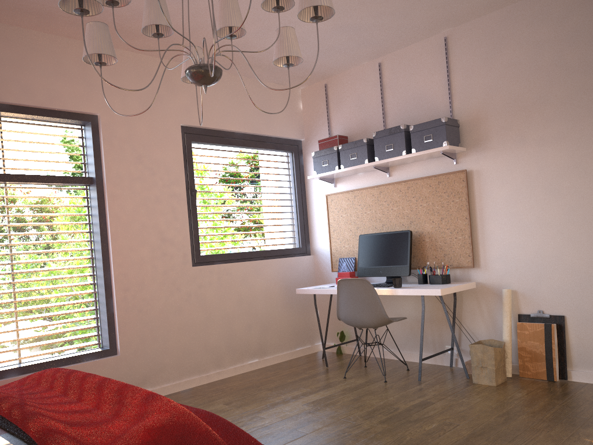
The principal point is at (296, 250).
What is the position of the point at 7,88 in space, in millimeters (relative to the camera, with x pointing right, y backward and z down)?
(-2054, -3642, -1148)

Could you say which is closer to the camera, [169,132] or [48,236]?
[48,236]

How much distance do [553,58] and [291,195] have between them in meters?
2.79

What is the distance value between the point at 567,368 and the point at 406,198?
6.30ft

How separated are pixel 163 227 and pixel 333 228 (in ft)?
5.98

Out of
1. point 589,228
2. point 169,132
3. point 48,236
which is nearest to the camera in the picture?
point 589,228

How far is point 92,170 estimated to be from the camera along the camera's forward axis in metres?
4.12

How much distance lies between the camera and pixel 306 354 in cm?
552

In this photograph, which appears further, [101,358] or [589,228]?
[101,358]

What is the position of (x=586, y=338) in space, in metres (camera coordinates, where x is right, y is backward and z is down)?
(2.13, -3.75, 0.64)

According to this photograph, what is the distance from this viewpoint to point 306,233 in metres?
5.71

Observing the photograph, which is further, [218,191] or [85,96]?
[218,191]

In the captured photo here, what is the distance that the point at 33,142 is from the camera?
391 cm

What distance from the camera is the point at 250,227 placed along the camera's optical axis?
17.1 feet

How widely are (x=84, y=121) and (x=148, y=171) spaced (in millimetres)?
622

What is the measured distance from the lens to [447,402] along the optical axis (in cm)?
357

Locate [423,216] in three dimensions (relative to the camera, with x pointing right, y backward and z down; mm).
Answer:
(1141, -4624, -309)

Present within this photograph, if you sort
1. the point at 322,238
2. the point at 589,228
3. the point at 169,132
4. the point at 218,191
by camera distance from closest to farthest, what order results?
1. the point at 589,228
2. the point at 169,132
3. the point at 218,191
4. the point at 322,238

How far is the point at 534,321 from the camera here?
4005mm

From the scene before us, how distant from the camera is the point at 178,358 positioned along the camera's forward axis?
4470mm

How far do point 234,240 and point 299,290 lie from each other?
2.65 feet

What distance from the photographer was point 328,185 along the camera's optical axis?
5488 millimetres

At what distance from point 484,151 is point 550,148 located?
0.52 m
